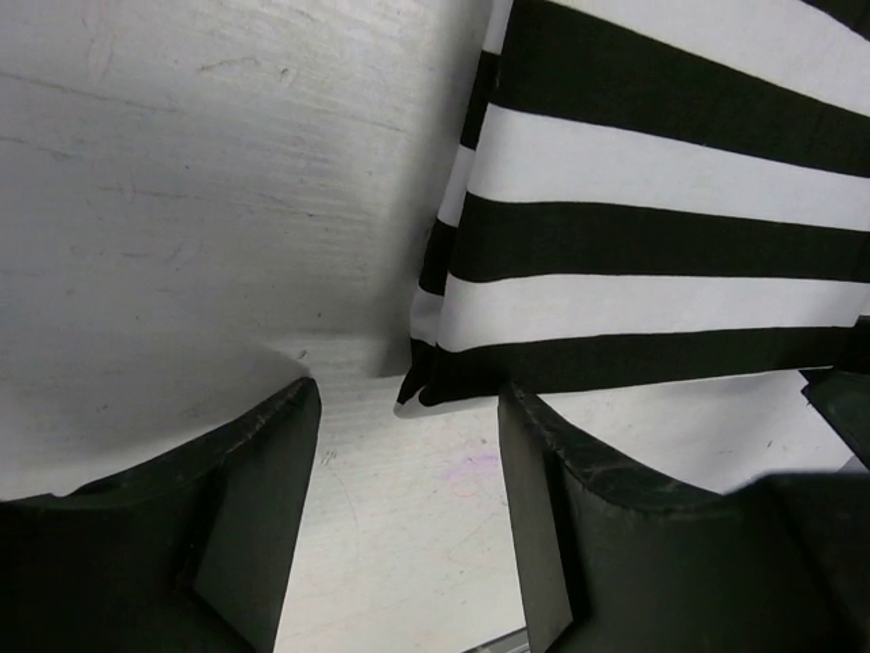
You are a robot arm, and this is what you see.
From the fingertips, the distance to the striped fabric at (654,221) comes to 8.6 cm.
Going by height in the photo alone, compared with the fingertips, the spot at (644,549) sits lower.
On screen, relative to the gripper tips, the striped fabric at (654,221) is higher.
